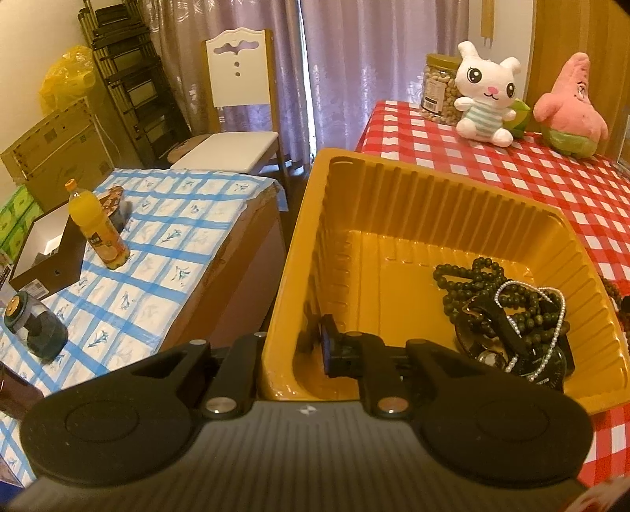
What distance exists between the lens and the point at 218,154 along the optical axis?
1.22 m

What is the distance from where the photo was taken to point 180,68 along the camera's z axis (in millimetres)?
1526

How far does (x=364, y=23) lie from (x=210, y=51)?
0.76m

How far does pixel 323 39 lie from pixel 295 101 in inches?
15.38

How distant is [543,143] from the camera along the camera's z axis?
1.555ft

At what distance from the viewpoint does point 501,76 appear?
0.36 metres

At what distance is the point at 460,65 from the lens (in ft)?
1.33

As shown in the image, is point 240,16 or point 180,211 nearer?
point 180,211

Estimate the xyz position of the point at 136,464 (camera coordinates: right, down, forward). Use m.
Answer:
(-0.033, 0.041, 0.037)

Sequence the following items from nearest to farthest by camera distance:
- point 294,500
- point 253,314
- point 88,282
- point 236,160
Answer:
point 294,500
point 88,282
point 253,314
point 236,160

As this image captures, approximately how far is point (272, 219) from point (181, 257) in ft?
1.28

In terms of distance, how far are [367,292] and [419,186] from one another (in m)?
0.10

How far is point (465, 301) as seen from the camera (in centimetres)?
20.6

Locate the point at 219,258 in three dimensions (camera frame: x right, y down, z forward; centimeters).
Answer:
(-22.3, 2.3, 72.6)

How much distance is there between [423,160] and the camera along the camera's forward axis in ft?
1.35

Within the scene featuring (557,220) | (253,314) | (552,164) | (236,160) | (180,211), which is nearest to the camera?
(557,220)

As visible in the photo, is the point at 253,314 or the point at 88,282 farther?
the point at 253,314

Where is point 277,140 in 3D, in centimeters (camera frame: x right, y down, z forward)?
(-14.3, -52.2, 134.0)

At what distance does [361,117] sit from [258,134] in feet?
1.85

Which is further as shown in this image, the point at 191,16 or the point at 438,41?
the point at 191,16

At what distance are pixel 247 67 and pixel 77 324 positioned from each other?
1.24 meters

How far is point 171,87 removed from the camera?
65.64 inches

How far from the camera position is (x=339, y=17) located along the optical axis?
3.654 feet
